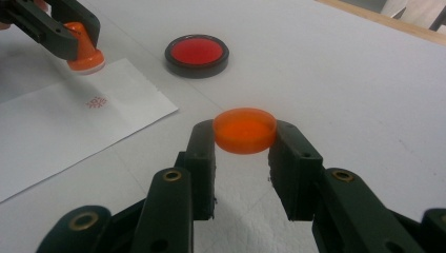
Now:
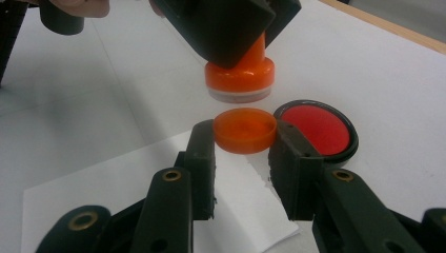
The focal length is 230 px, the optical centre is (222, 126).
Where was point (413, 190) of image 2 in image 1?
[265, 80]
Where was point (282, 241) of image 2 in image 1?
[166, 117]
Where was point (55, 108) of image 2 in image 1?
out of view
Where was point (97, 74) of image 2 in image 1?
[15, 39]
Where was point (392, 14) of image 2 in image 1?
out of view
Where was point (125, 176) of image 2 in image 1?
[47, 100]
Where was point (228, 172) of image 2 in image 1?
[131, 87]
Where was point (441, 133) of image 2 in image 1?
[294, 47]
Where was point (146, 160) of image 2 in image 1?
[64, 89]
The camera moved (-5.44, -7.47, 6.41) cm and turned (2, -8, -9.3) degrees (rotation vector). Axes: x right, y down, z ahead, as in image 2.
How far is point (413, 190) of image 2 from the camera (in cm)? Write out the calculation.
Same point in image 1: (265, 80)
Lens distortion: small
Corrected for the turn = (265, 80) rotated by (-2, 8, 9.3) degrees = (305, 97)
Parallax in x = 305 - 413 = -108 px
Pixels from centre = 305 - 222 = 83 px
Depth = (focal length * move right - pixels from centre * move ahead) / parallax = (230 * (-5.44) - 83 * 6.41) / (-108) = (-1251.2 - 532.03) / (-108) = -1783.23 / (-108) = 16.5 cm
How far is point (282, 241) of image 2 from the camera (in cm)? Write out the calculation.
Same point in image 1: (166, 117)
Lens distortion: small
Corrected for the turn = (166, 117) rotated by (-2, 8, 9.3) degrees = (201, 119)
Parallax in y = 119 - 241 = -122 px
Pixels from centre = 119 - 126 = -7 px
Depth = (focal length * move down - pixels from centre * move ahead) / parallax = (230 * (-7.47) - (-7) * 6.41) / (-122) = (-1718.1 - (-44.87)) / (-122) = -1673.23 / (-122) = 13.7 cm
